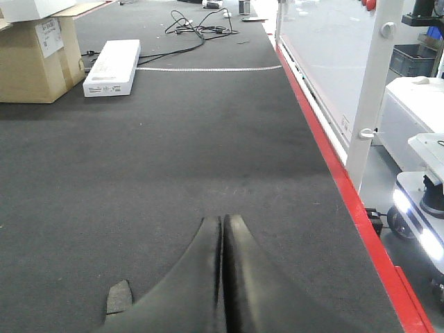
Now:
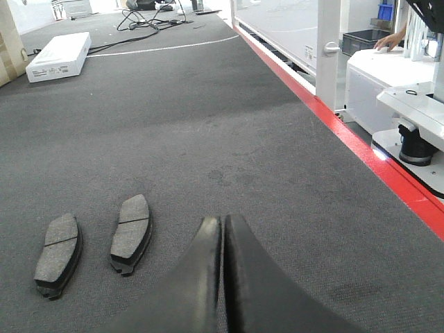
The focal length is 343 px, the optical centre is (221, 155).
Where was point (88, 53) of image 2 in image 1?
[138, 64]
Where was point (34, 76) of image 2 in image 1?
[89, 92]
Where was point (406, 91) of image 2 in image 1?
[438, 142]
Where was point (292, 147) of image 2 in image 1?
[315, 235]
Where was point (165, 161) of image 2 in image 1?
hidden
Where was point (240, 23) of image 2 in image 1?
[283, 46]
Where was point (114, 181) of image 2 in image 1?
[160, 244]
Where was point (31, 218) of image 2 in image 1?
[92, 273]
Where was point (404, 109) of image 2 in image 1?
[431, 161]
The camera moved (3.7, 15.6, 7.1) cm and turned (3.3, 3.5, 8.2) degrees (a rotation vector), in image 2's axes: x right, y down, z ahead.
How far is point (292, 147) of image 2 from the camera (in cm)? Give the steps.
Match in image 1: (315, 235)
Lens distortion: small
With the camera's turn undone = (315, 235) rotated by (-3.3, -3.5, -8.2) degrees = (306, 242)
Shift in y = 242 − 147 = 95 px
Pixels from centre = 242 − 155 = 87 px
Depth = (focal length × move down − pixels from centre × move ahead) ÷ shift = (343 × 15.6 − 87 × 7.1) ÷ 95 = (5350.8 − 617.7) ÷ 95 = 4733.1 ÷ 95 = 49.8 cm
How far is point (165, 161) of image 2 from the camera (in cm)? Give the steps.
Match in image 1: hidden, so can't triangulate
Depth by eye ≈ 50.7 cm
